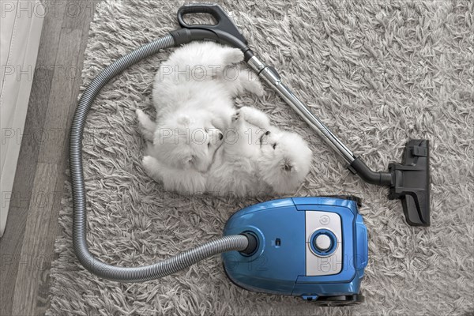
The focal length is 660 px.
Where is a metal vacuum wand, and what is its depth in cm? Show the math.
Pixel: (299, 107)
Opposite edges: (250, 58), (352, 160)
Apparent size = √((352 − 250)² + (160 − 58)²) = 144 px
Real size ≈ 44.3 cm
Distance = focal length × real size / apparent size = 660 × 44.3 / 144 = 203.0 cm
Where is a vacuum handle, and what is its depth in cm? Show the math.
Pixel: (216, 14)
Opposite edges: (179, 8), (247, 42)
Apparent size = √((247 − 179)² + (42 − 8)²) = 76 px
Real size ≈ 23.9 cm
Distance = focal length × real size / apparent size = 660 × 23.9 / 76 = 207.6 cm
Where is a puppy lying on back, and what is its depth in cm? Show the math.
Pixel: (243, 162)
Opposite edges: (150, 176), (310, 149)
Apparent size = √((310 − 150)² + (176 − 149)²) = 162 px
Real size ≈ 46.6 cm
Distance = focal length × real size / apparent size = 660 × 46.6 / 162 = 189.9 cm
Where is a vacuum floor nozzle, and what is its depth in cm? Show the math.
Pixel: (413, 182)
Opposite edges: (412, 139), (413, 225)
Apparent size = √((413 − 412)² + (225 − 139)²) = 86 px
Real size ≈ 26.1 cm
Distance = focal length × real size / apparent size = 660 × 26.1 / 86 = 200.3 cm
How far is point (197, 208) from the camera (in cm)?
200.5
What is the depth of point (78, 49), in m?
2.09
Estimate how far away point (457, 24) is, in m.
2.13
